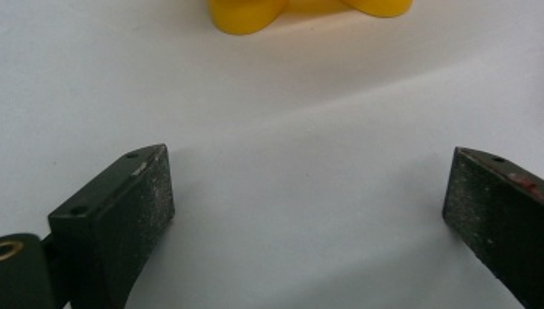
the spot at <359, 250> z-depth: 0.094 metres
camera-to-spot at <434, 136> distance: 0.110 metres
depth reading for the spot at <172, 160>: 0.108 metres
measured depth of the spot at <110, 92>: 0.120 metres
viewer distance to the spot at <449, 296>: 0.089 metres
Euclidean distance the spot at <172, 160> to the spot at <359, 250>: 0.065 metres
